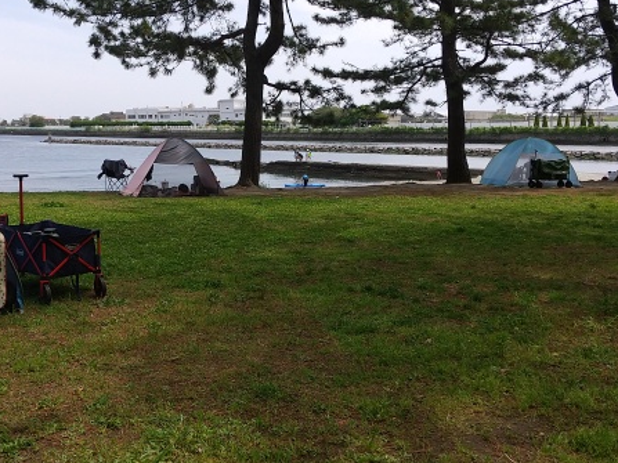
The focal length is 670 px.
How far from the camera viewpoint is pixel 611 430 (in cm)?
384

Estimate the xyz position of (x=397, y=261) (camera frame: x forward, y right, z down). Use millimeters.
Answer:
(8131, 1019, 346)

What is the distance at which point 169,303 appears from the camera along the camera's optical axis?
6199mm

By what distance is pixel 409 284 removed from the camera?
703 centimetres

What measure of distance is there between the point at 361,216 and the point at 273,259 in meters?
4.15

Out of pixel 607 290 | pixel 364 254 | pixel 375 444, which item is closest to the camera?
pixel 375 444

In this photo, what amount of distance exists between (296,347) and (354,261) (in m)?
3.12

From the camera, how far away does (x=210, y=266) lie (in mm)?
7815

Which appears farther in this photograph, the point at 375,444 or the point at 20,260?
the point at 20,260

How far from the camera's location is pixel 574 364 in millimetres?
4841

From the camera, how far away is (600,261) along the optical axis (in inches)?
318

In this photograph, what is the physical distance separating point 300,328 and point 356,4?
43.1ft

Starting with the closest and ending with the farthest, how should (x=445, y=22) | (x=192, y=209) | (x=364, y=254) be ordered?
(x=364, y=254) → (x=192, y=209) → (x=445, y=22)

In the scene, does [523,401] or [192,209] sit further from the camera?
[192,209]

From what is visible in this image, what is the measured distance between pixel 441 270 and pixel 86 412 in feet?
15.6

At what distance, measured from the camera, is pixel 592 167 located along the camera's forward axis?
129 ft

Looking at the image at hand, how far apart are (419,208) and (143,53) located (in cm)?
889

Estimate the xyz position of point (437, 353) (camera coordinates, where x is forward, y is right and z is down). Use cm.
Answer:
(497, 89, 85)

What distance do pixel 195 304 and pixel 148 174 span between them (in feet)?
35.4

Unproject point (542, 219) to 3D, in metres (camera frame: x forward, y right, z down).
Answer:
(11.66, 3.82, -0.23)

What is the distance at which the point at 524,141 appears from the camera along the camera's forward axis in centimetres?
1967

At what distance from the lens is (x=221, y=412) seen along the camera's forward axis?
12.9 feet

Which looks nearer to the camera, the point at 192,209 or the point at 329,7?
the point at 192,209
